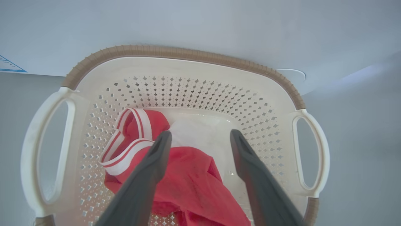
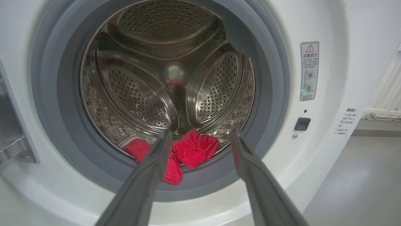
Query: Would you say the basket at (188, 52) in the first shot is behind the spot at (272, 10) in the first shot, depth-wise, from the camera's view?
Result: yep
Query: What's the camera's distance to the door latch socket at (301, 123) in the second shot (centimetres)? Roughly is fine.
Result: ~23 cm
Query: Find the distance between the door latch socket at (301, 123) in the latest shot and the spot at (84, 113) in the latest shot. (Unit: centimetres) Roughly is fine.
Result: ~34 cm
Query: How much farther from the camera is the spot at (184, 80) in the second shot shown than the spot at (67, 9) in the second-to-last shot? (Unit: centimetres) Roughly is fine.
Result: 40 cm
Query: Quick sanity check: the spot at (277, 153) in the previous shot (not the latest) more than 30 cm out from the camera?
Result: nope
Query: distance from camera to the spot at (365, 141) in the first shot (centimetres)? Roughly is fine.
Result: ~46 cm
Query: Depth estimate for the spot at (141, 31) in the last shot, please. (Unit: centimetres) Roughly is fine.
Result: ~41 cm
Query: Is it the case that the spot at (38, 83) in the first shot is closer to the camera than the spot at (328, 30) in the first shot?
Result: nope
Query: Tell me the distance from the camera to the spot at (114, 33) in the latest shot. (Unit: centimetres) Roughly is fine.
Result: ~40 cm
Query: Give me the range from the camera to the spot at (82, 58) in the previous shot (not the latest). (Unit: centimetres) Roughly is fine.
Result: ~19 cm
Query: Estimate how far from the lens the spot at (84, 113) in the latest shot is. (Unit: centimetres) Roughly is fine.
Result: ~23 cm
